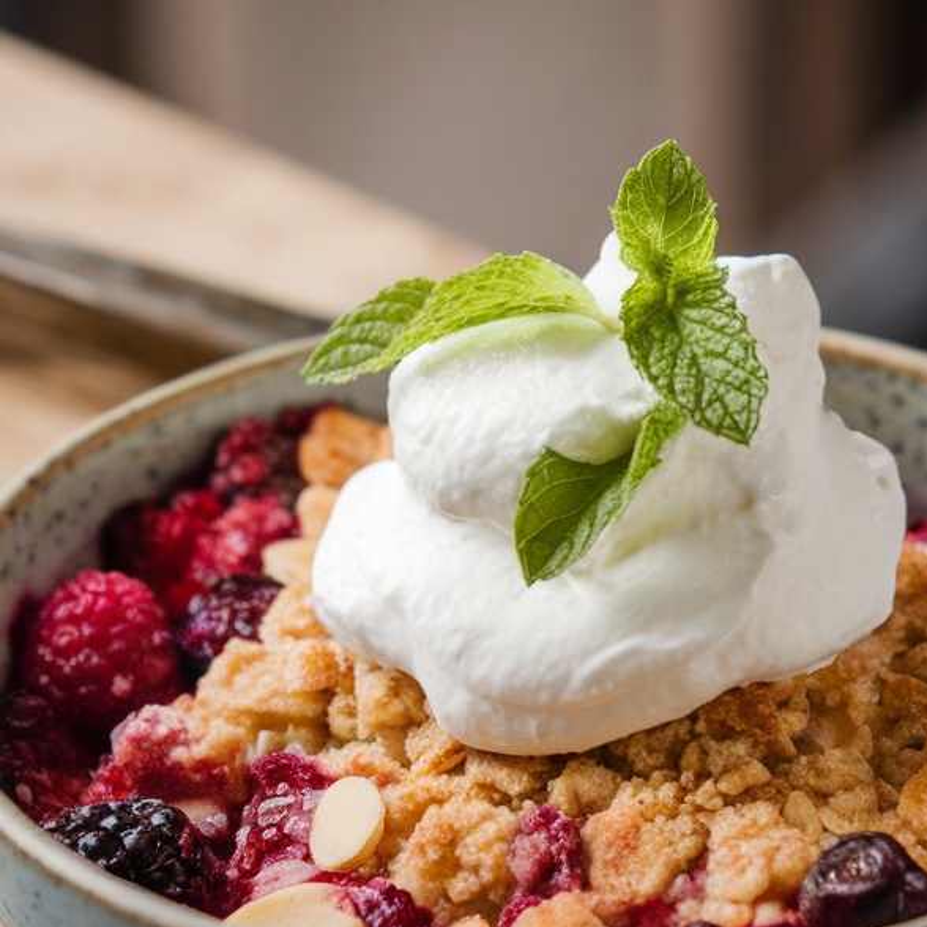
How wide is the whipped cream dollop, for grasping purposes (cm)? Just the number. 7.2
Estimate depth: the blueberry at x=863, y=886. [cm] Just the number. 36.1
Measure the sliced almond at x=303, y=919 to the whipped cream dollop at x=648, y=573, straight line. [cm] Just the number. 6.0
